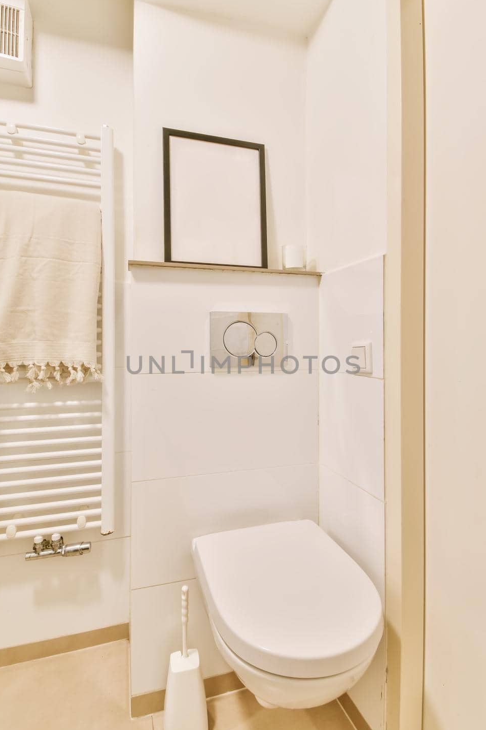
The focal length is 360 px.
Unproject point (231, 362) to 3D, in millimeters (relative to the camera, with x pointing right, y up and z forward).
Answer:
(-37, 7, 1123)

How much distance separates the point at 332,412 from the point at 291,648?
642mm

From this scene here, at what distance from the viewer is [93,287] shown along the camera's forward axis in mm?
1151

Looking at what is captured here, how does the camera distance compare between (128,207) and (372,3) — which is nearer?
(372,3)

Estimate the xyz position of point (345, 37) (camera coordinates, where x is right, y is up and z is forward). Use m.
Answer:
(0.30, 0.96, 1.05)

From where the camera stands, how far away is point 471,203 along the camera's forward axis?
741 millimetres

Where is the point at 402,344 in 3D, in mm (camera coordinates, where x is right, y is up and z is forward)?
(370, 49, 839)

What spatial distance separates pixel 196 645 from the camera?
3.57ft

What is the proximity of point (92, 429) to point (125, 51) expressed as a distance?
1.35 metres

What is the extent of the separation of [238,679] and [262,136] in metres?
1.76

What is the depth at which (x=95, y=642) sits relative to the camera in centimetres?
129

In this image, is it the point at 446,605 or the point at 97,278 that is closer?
the point at 446,605

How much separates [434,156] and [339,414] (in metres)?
0.70

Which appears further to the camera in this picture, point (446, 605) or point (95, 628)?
point (95, 628)

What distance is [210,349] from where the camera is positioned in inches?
43.8

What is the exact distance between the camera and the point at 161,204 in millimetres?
1133

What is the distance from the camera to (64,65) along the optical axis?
1221 mm

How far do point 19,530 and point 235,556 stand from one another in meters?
0.76

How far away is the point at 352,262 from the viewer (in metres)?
1.03

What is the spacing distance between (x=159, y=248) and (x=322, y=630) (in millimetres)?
1054

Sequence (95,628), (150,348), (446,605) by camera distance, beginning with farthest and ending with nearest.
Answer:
(95,628), (150,348), (446,605)

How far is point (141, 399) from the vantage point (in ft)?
3.49

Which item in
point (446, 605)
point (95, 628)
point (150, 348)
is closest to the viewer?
point (446, 605)
